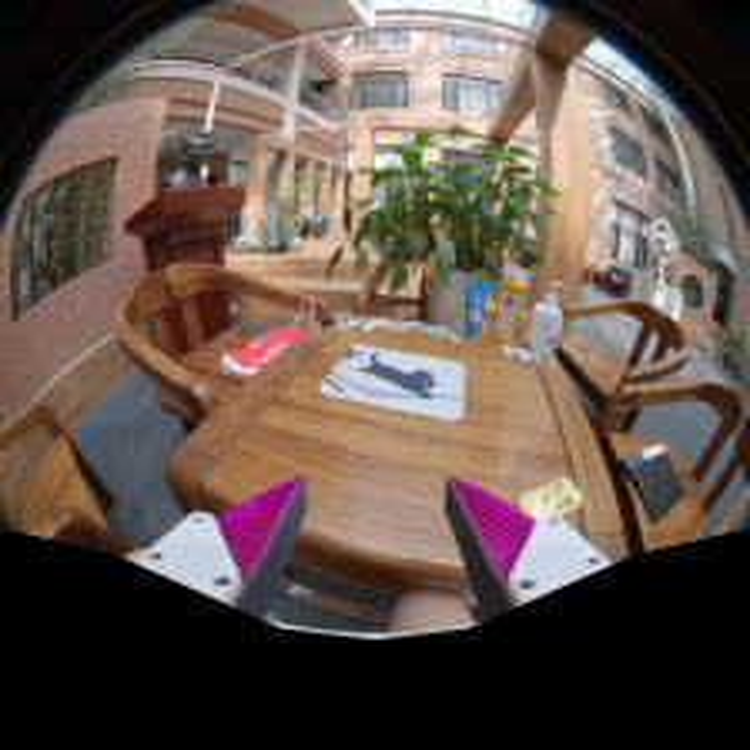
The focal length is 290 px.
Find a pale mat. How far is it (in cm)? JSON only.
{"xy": [393, 386], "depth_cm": 54.4}
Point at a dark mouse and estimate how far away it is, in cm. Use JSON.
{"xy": [416, 376], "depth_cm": 58.2}
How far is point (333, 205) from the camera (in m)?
6.188
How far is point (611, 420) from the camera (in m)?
0.665
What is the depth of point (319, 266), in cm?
232.8
